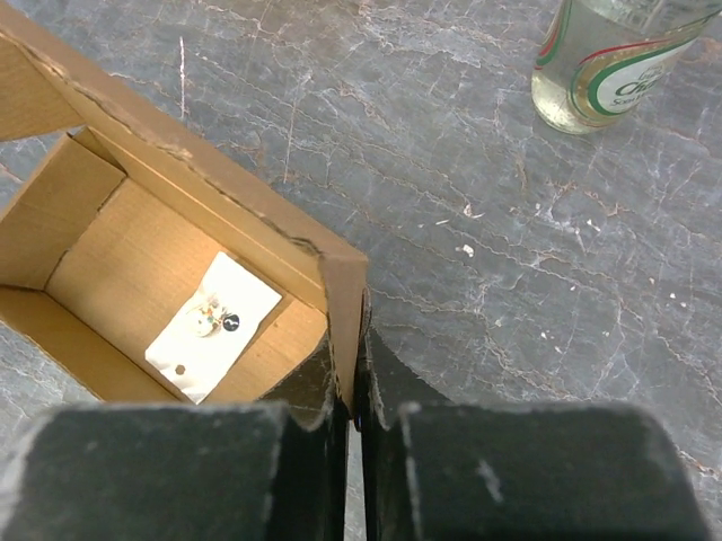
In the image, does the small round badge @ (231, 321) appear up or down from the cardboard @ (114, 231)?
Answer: Down.
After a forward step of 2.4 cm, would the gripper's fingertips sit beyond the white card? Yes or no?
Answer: No.
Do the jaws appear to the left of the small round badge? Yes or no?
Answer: No.
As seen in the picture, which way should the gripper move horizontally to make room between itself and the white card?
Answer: Right.
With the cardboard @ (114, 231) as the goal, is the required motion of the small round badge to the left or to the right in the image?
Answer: Left.
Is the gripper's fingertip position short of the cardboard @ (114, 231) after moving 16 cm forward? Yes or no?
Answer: No.
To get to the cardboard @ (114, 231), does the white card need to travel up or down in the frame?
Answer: Up.
